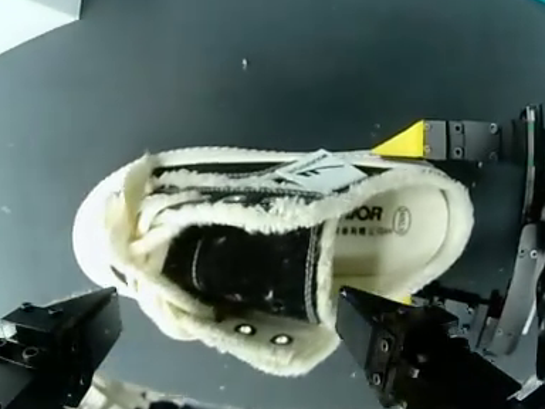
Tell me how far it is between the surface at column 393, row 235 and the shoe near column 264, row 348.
106 millimeters
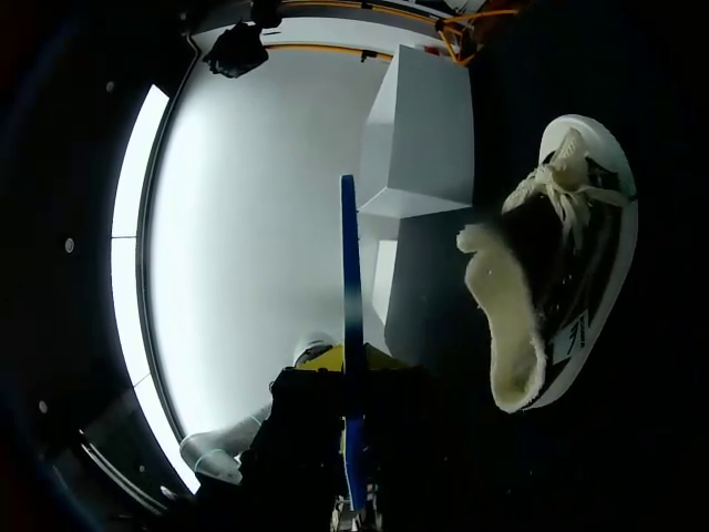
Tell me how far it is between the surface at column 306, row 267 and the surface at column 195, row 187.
1091 millimeters
